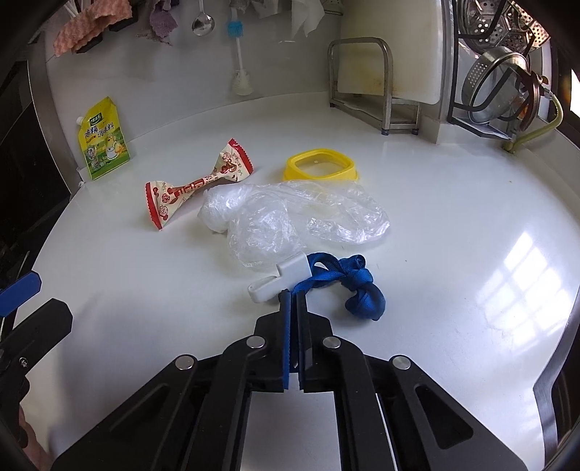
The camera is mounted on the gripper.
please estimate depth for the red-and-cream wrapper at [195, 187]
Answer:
7.6 inches
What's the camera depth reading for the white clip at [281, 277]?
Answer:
4.7 inches
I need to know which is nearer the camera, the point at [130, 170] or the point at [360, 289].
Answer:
The point at [360, 289]
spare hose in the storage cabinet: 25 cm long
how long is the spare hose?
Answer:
The spare hose is 25 cm long.
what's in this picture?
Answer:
A robot gripper's black fingers reach over a white counter holding a few wrappers, clear plastic, a yellow ring-shaped item and a knotted blue piece, with kitchen items at the back.
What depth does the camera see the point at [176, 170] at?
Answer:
11.1 inches
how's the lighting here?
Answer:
Bright, with glare on the right
